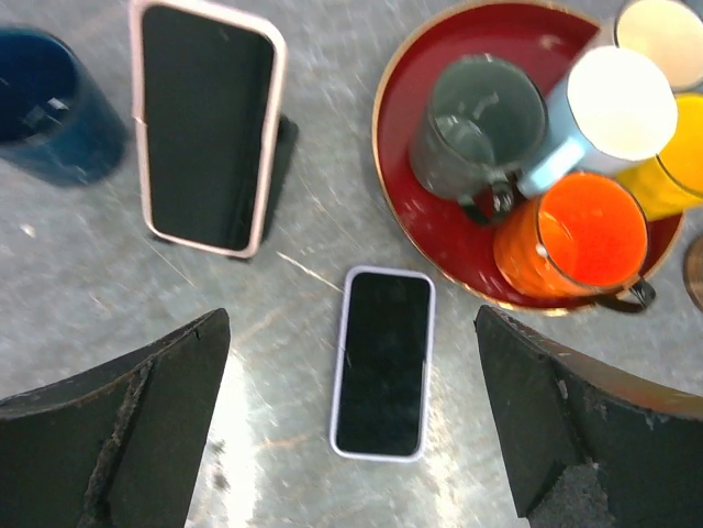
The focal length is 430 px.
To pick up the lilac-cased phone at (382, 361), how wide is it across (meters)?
Just about 0.078 m.
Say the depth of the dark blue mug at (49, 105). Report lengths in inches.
That's 13.6 in.
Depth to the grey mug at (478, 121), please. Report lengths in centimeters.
Maybe 37.6 cm.
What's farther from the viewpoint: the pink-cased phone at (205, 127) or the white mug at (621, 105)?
the white mug
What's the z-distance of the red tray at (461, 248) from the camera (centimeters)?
Roughly 38.0 cm.
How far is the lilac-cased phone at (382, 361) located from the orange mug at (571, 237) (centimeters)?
Estimated: 20.1 cm.
